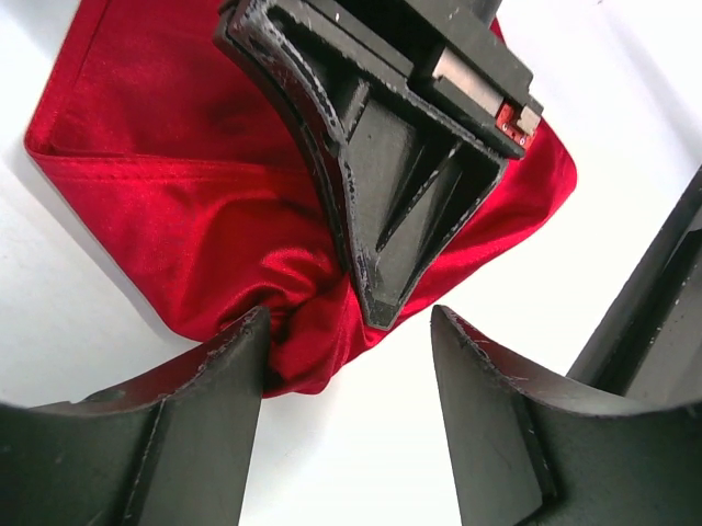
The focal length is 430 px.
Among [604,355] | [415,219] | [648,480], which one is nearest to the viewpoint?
[648,480]

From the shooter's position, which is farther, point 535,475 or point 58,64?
point 58,64

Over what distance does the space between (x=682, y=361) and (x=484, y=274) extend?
0.591ft

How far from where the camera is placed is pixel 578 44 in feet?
1.046

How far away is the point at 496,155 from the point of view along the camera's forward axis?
0.145 metres

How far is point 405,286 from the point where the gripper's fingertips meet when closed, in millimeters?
31

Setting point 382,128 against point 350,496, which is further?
point 350,496

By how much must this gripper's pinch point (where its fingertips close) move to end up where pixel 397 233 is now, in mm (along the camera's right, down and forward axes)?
(20, -30, 4)

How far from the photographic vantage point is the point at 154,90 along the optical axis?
16.9cm

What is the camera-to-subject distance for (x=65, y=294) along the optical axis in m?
0.146

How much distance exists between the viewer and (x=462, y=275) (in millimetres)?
215

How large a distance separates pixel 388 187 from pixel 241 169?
0.066 metres

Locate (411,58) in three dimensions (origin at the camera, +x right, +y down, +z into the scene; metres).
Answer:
(0.019, -0.059, 0.119)

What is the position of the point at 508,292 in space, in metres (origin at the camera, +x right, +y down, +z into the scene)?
(0.092, 0.015, 0.239)

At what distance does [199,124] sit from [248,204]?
39 mm

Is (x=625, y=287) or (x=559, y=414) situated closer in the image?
(x=559, y=414)

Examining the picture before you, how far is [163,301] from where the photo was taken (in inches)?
6.03

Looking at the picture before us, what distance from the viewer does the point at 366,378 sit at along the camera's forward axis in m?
0.189

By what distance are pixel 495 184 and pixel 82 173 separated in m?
0.146

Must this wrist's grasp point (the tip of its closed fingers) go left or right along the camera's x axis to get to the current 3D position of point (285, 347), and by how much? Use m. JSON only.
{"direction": "left", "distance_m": 0.021}

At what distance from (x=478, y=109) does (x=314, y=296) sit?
0.300ft

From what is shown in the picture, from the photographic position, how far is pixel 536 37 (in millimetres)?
296

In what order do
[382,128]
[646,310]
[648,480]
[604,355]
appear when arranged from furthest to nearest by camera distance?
[646,310], [604,355], [382,128], [648,480]

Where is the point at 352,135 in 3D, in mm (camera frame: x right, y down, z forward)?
(2, -41, 130)

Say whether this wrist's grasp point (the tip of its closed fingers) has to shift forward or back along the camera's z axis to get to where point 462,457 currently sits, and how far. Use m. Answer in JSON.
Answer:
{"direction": "back", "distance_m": 0.041}

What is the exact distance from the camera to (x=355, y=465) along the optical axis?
0.178m

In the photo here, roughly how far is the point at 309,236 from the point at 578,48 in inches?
11.21
